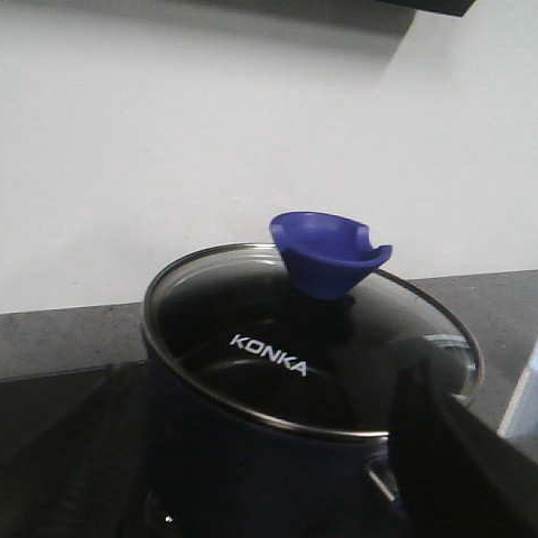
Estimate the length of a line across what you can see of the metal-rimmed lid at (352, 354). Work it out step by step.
Physical size ≈ 16.1 cm
Opposite edges: (144, 306), (477, 384)
Size in the image = √((477 − 144)² + (384 − 306)²) = 342 px
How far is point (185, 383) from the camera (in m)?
0.225
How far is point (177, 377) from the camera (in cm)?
22.8
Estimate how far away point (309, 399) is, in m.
0.218
